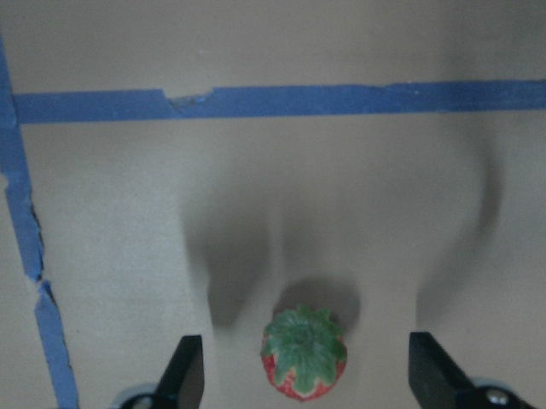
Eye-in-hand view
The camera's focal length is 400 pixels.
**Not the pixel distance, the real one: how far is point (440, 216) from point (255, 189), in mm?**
Close to 69 millimetres.

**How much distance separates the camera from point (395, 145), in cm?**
Looks like 13.7 centimetres.

